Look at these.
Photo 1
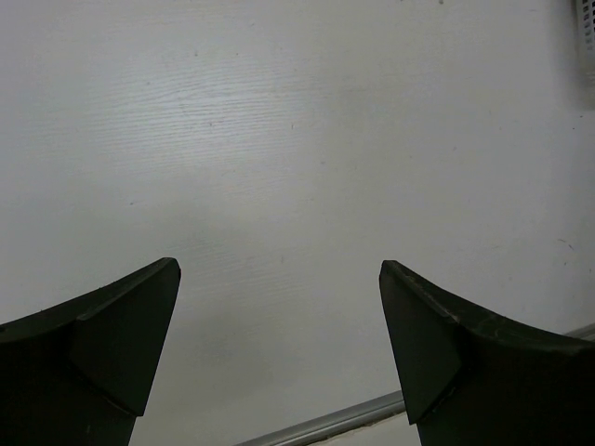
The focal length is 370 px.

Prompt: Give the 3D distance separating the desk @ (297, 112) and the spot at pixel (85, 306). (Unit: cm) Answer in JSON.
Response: {"estimate_cm": 35.6}

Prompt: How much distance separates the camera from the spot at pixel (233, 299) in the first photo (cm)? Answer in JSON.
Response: {"estimate_cm": 40.5}

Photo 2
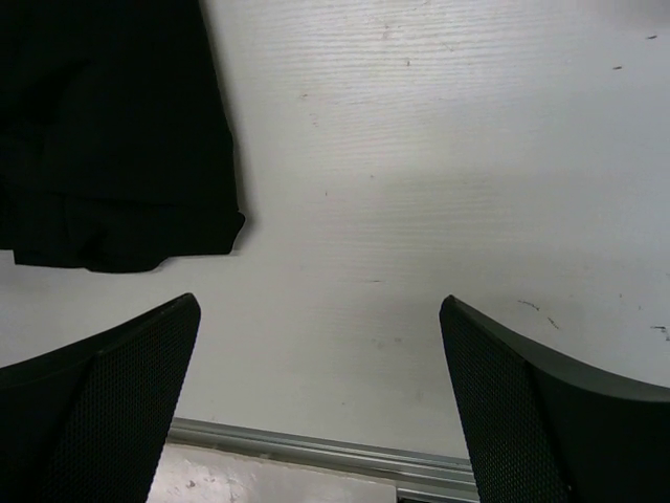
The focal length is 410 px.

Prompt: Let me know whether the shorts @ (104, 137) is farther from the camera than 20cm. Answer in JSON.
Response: {"estimate": true}

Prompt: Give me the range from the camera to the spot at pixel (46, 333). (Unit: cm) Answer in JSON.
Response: {"estimate_cm": 43.7}

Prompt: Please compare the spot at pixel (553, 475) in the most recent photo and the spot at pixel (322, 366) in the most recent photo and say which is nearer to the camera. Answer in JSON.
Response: {"estimate": "spot at pixel (553, 475) in the most recent photo"}

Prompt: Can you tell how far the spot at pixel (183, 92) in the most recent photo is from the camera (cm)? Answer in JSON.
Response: {"estimate_cm": 30.1}

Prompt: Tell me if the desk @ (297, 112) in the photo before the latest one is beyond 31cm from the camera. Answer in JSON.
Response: {"estimate": true}

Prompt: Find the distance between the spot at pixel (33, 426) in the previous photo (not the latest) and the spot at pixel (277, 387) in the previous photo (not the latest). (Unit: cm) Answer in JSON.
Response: {"estimate_cm": 38.8}

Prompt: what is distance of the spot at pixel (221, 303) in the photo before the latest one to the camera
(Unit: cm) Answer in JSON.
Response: {"estimate_cm": 40.1}

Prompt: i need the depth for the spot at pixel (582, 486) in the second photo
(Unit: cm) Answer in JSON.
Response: {"estimate_cm": 6.8}

